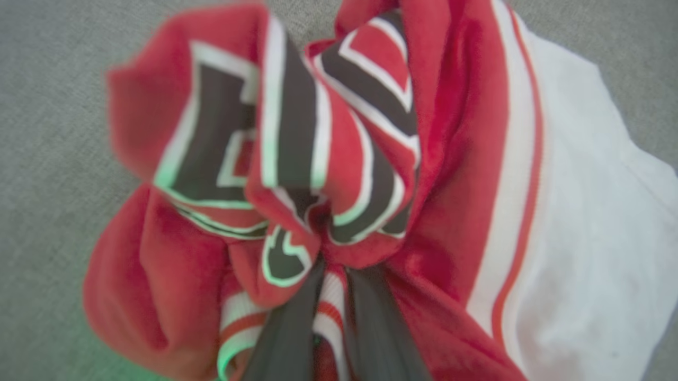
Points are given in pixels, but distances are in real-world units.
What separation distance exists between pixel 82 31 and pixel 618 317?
0.252 metres

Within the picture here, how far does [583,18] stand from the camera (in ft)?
0.374

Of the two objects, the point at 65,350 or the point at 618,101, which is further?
the point at 618,101

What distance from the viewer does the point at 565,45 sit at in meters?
0.111

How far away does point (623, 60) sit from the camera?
0.370 ft

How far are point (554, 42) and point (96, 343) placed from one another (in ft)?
0.703

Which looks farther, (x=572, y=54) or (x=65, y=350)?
(x=572, y=54)

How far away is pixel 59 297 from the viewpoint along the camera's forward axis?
0.085 meters

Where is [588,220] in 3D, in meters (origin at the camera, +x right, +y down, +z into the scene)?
(0.102, 0.015, 0.102)

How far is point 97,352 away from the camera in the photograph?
83 mm

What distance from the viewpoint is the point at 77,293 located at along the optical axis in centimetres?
8.6

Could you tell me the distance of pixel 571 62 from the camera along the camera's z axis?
0.357 feet

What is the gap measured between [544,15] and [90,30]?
19.8 centimetres

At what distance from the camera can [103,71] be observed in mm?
100

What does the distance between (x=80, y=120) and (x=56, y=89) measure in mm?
20

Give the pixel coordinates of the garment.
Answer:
(328, 159)

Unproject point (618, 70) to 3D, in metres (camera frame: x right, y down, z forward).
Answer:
(0.130, -0.052, 0.112)
